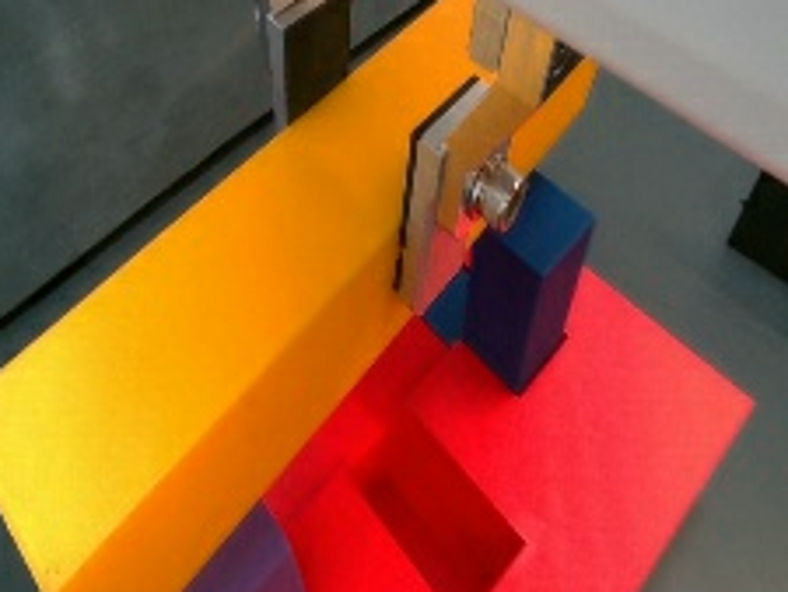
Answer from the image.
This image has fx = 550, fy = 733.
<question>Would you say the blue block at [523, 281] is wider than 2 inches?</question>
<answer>No.</answer>
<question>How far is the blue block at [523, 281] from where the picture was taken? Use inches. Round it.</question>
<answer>7</answer>
